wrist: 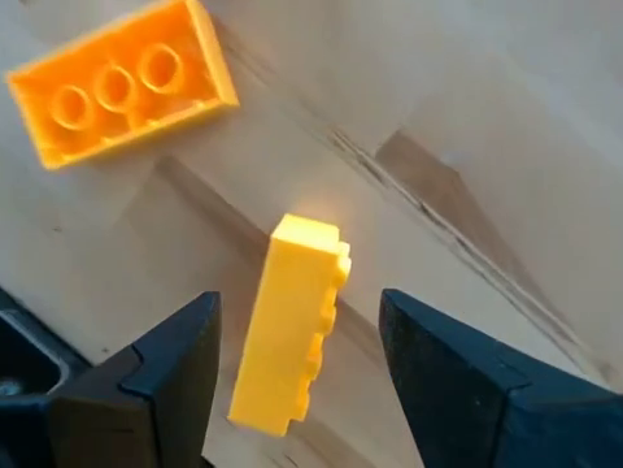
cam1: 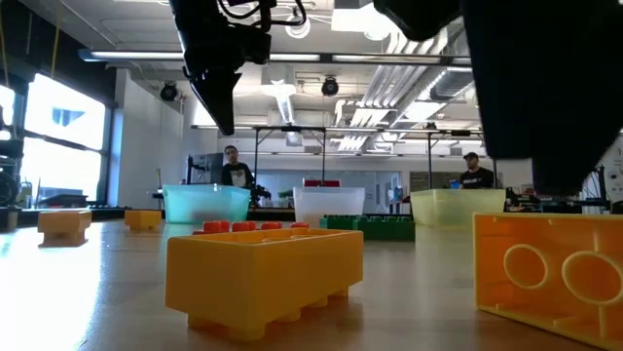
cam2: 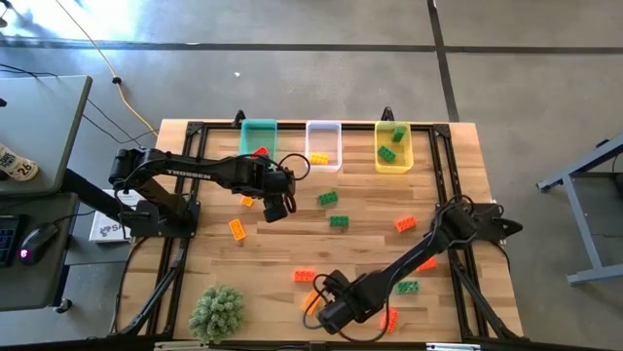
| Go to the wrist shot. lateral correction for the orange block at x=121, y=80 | left |
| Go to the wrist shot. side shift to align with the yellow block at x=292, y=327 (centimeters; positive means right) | -0.3 |
